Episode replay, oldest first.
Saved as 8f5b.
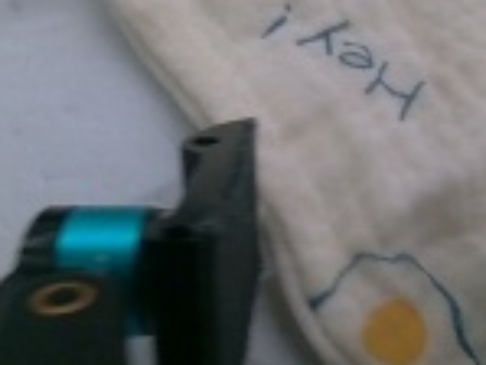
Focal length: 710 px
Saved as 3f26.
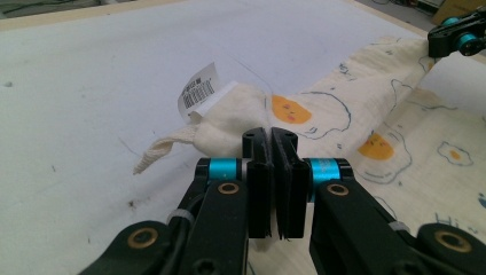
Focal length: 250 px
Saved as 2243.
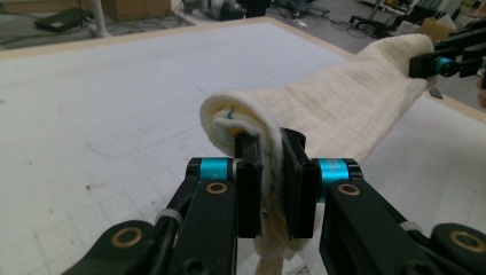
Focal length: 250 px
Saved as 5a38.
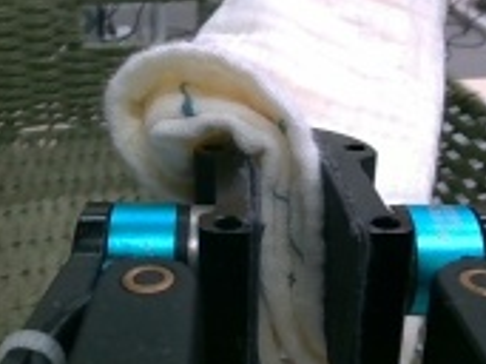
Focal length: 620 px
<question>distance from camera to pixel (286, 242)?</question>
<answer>roughly 9.8 cm</answer>
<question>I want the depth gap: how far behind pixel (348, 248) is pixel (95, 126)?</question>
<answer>roughly 37.0 cm</answer>
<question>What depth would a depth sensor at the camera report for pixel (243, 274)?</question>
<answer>roughly 7.9 cm</answer>
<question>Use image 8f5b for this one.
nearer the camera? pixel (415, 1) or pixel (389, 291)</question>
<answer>pixel (389, 291)</answer>
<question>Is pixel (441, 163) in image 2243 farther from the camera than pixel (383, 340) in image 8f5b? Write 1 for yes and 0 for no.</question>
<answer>1</answer>
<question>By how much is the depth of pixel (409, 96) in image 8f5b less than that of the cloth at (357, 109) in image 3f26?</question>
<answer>8.7 cm</answer>
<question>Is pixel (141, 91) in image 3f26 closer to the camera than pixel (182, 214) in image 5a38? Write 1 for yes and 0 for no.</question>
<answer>0</answer>
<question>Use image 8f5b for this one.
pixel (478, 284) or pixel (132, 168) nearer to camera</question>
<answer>pixel (478, 284)</answer>
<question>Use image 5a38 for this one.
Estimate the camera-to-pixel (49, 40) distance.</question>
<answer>roughly 40.6 cm</answer>
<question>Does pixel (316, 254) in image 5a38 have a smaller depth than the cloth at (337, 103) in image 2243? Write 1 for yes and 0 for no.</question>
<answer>1</answer>
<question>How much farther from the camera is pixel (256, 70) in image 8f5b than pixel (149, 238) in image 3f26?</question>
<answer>5.4 cm</answer>
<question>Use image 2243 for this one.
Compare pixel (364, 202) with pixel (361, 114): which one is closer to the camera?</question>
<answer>pixel (364, 202)</answer>
